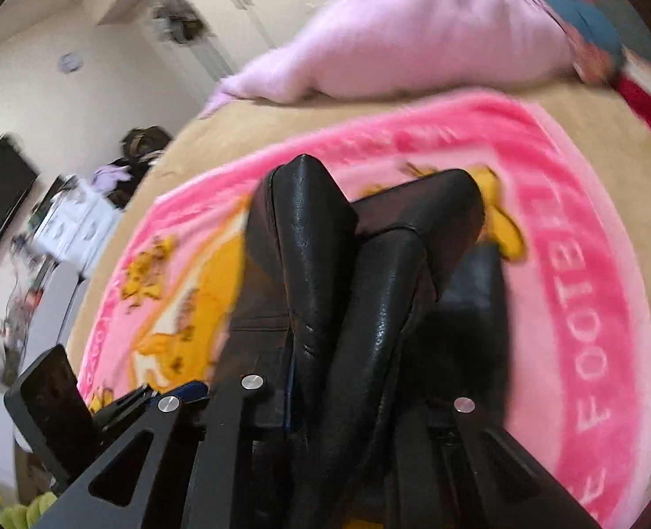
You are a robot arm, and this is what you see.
[request] I want to know how far point (171, 283) is from the camera.
[reply] 46.9 cm
[request] Given 90 cm, is point (163, 55) nearer the camera than that? (Y/N)
[reply] N
[request] What's the straight distance from point (373, 86) over to point (296, 292)?
[reply] 60.3 cm
[request] How far from point (116, 268) is point (171, 283)?
[reply] 36.4 cm
[request] Tell me the distance from the viewpoint to point (465, 368).
[reply] 18.4 cm
[request] What's the distance from my viewpoint to point (116, 133)?
[reply] 169.7 cm
